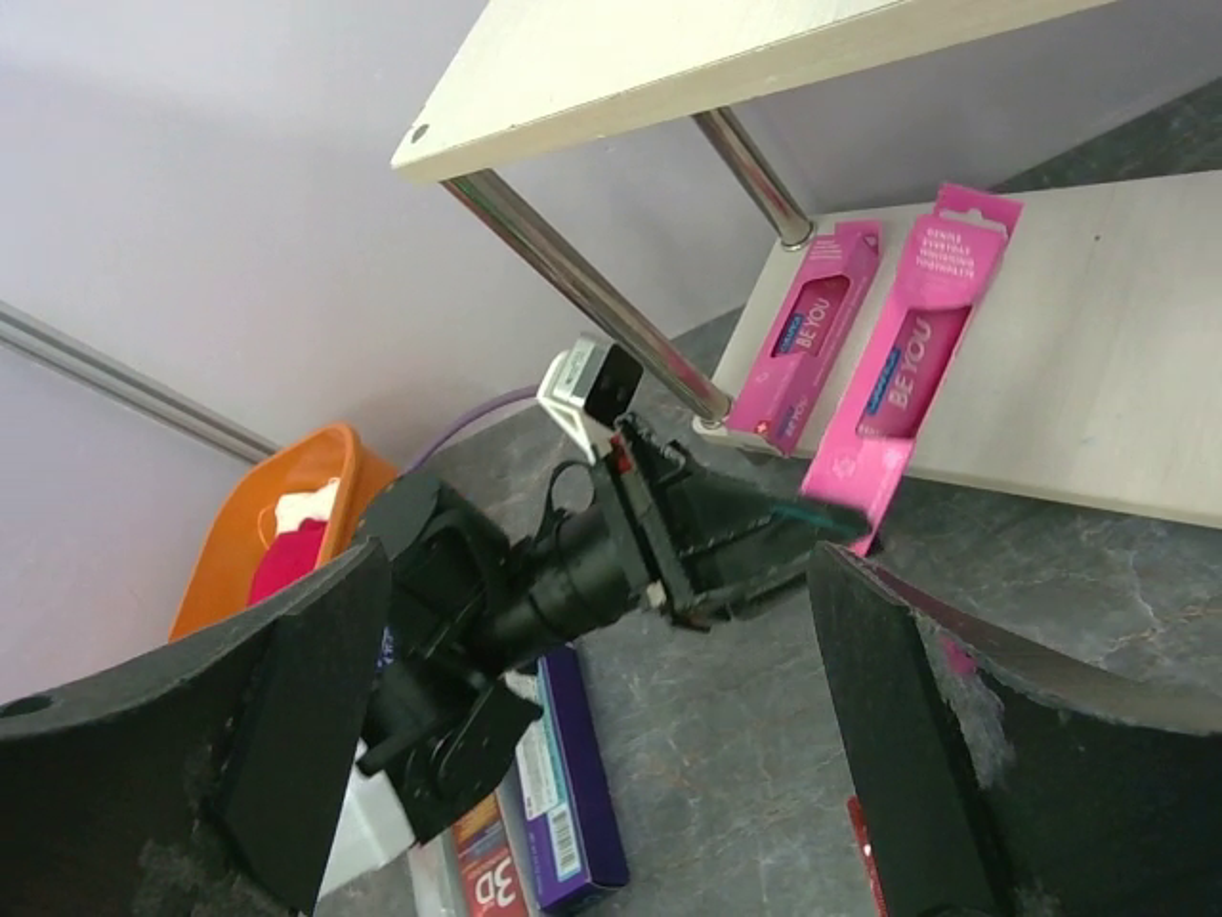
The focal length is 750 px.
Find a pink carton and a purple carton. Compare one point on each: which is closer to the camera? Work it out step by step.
Pink carton: at (957, 243), depth ≈ 32.1 cm
Purple carton: at (579, 864), depth ≈ 48.0 cm
Comparison: 32.1 < 48.0
Answer: pink carton
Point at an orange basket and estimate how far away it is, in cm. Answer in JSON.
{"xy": [329, 453], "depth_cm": 76.7}
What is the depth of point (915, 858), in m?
0.100
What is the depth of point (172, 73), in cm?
53.8
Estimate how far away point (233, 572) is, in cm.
82.4
